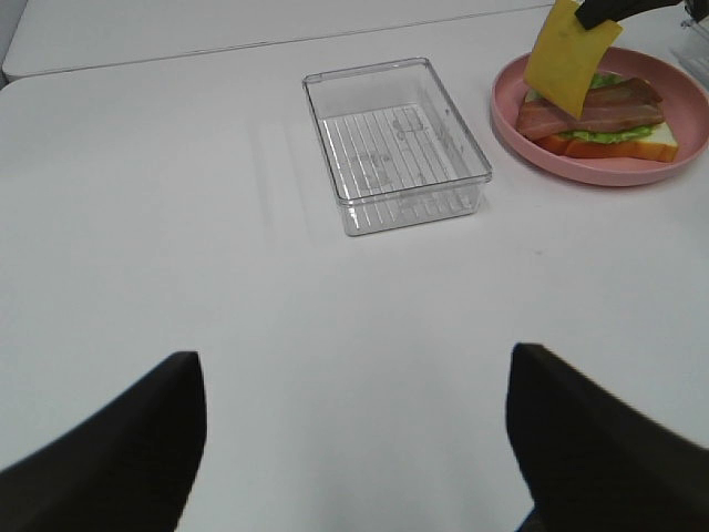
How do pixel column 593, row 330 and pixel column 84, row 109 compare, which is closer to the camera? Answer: pixel column 593, row 330
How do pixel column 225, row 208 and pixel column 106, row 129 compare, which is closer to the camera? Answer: pixel column 225, row 208
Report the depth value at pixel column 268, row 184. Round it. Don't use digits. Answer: fifty-three centimetres
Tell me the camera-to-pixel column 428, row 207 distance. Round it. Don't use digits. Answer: forty-eight centimetres
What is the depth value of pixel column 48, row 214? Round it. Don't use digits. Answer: fifty-one centimetres
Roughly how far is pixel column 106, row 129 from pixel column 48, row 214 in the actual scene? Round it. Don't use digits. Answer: thirteen centimetres
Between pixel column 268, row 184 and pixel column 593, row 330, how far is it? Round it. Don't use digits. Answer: thirty-one centimetres
